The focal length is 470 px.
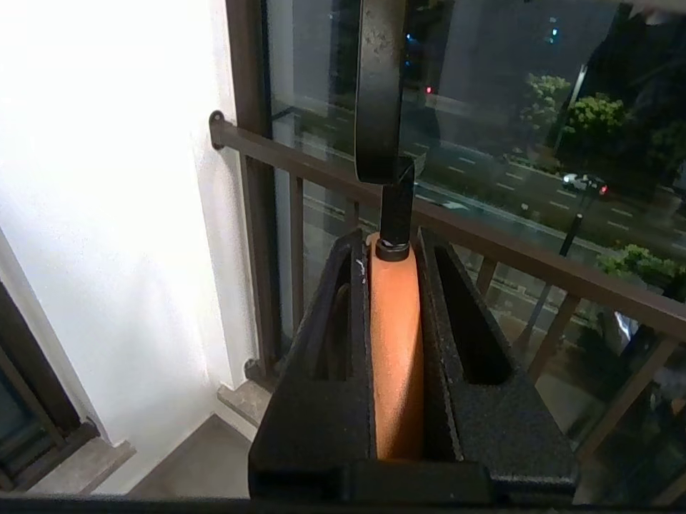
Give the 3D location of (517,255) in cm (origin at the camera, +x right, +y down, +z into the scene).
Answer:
(23.2, -0.3, 62.3)

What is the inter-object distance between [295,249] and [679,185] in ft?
2.247

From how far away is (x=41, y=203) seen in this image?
0.780 m

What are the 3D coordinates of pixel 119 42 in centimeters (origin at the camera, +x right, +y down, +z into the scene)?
(-34.6, -33.2, 72.6)

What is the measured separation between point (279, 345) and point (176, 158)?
66.3cm

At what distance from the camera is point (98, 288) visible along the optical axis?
3.141 ft

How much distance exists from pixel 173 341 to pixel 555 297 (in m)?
0.933

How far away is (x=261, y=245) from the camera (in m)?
1.101

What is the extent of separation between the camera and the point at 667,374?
2.176 feet

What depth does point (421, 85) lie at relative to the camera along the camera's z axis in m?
0.667

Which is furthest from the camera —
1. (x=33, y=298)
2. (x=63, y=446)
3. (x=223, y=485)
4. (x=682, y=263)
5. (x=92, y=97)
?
(x=223, y=485)

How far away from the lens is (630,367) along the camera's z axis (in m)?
0.690

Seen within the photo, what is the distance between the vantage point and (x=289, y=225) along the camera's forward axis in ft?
3.426

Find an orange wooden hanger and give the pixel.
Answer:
[396,357]

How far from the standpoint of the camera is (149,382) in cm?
124.0

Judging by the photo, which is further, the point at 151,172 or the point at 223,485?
the point at 223,485

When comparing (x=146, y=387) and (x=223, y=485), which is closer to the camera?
(x=146, y=387)

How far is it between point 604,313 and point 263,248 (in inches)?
28.59
